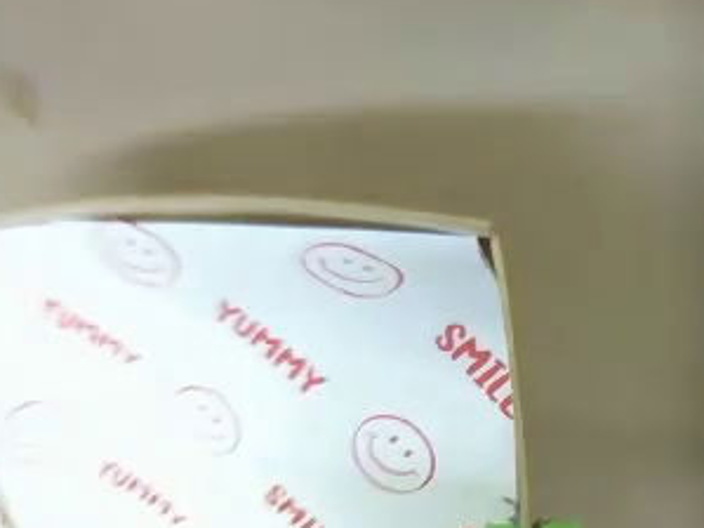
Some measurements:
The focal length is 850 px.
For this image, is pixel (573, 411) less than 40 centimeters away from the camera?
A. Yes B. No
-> A
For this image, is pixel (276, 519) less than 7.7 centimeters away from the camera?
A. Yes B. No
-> B
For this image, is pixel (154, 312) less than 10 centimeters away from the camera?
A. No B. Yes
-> A
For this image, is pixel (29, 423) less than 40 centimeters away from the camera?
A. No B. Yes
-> B
